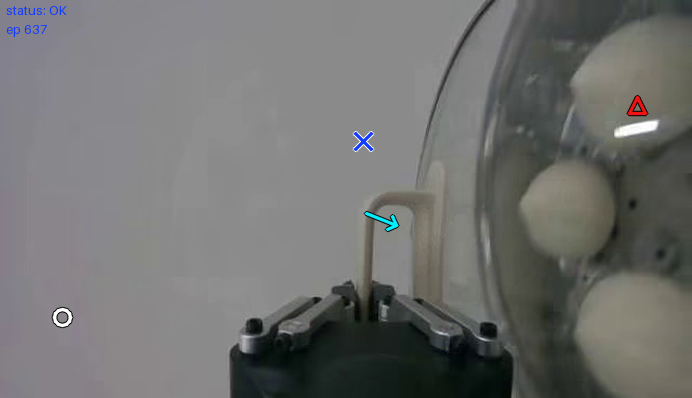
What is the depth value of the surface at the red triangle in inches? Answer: 8.4
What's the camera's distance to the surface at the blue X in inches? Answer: 20.6
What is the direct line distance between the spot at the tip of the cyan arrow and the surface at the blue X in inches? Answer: 5.2
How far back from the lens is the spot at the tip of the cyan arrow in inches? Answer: 20.3
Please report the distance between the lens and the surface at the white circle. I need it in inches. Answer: 20.6
